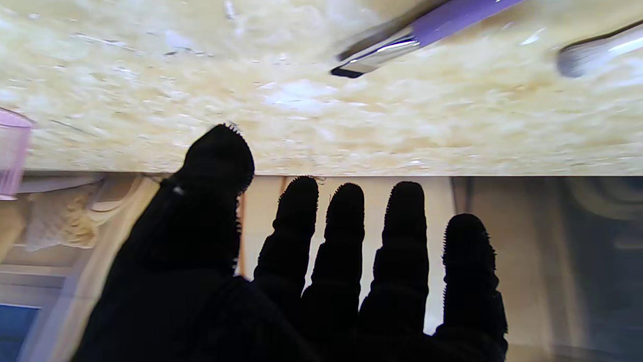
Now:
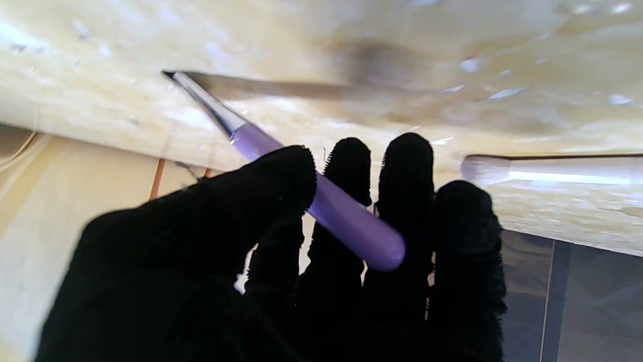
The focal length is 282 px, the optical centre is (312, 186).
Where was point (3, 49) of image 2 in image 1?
[158, 65]
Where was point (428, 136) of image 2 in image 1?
[520, 34]
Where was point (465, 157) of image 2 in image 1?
[559, 51]
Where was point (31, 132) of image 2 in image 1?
[137, 175]
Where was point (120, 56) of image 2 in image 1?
[252, 34]
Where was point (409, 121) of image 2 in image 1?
[501, 20]
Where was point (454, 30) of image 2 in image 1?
out of view
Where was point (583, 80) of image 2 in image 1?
out of view
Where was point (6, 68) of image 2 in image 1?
[151, 89]
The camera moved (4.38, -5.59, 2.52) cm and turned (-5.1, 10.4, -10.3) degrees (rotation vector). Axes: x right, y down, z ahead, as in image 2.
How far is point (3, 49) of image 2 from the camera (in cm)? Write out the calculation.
Match in image 1: (158, 65)
Lens distortion: too large to triangulate
Estimated depth ≈ 15.9 cm
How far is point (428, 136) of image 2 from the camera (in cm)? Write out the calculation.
Match in image 1: (520, 34)
Lens distortion: small
With the camera's turn undone = (520, 34) rotated by (5.1, -10.4, 10.3) degrees = (480, 53)
Disparity in y = 53 − 136 = -83 px
Pixels from centre = 53 − 186 = -133 px
Depth = (focal length × move down − pixels from centre × move ahead) / disparity = (282 × (-5.59) − (-133) × 2.52) / (-83) = (-1576.38 − (-335.16)) / (-83) = -1241.22 / (-83) = 15.0 cm
